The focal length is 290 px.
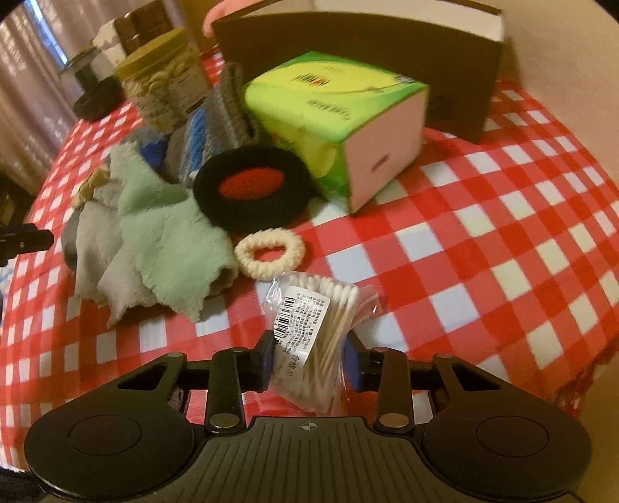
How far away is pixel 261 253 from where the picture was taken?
0.713ft

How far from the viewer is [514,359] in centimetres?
14.9

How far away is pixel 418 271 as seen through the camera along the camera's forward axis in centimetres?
19.2

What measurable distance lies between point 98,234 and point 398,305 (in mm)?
272

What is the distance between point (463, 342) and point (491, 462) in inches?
5.36

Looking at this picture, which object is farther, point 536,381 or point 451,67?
point 451,67

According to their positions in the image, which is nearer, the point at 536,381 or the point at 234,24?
the point at 536,381

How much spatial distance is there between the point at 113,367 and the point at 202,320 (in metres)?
0.10

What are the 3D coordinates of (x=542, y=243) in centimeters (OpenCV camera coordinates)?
(19.4, -2.0, 18.2)

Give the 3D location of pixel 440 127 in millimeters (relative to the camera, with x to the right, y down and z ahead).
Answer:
(137, -146, 254)

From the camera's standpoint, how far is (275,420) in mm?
63

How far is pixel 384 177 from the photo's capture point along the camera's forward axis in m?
0.22

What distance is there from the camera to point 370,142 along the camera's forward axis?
173 mm

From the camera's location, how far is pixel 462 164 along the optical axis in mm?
233

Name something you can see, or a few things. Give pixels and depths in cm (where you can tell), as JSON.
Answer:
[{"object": "mint cloth", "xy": [170, 248], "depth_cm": 20.2}, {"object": "cotton swab packet", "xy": [313, 341], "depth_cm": 13.9}, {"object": "tissue pack", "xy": [341, 120], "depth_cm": 15.5}, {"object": "cream hair tie", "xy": [269, 252]}]

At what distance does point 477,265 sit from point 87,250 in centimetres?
34.1

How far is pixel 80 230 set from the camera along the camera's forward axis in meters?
0.22
